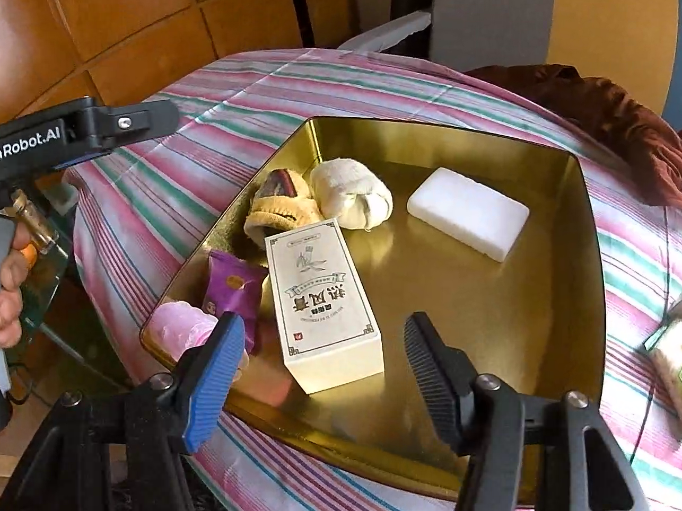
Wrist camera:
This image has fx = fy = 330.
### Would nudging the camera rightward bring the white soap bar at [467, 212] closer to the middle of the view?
Yes.

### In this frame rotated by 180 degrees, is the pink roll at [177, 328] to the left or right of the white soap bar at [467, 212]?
Right.

